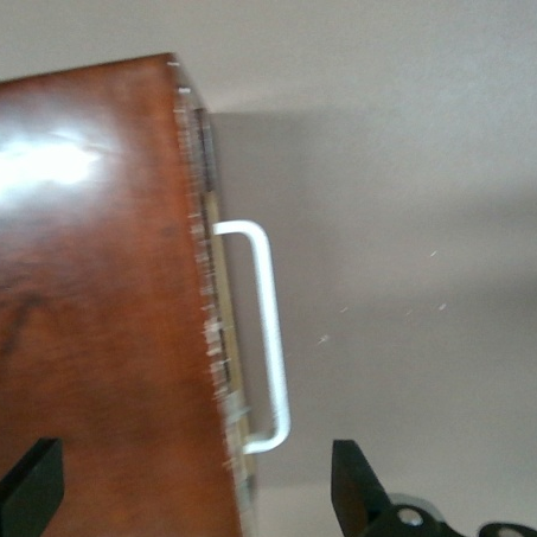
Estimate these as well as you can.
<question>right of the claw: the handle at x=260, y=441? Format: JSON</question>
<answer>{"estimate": true}</answer>
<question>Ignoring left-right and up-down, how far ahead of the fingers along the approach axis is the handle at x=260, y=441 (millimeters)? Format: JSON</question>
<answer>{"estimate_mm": 167}</answer>
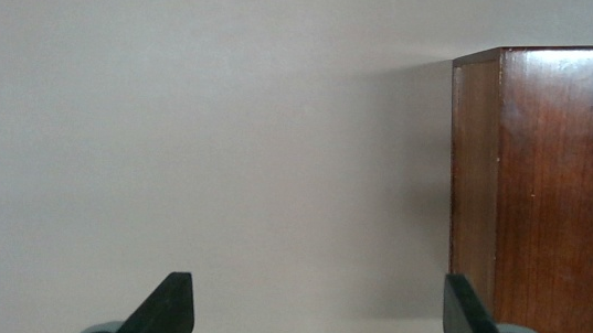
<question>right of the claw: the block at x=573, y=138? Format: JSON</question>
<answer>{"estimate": true}</answer>
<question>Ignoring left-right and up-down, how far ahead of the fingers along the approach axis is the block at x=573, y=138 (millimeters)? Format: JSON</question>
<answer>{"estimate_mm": 271}</answer>
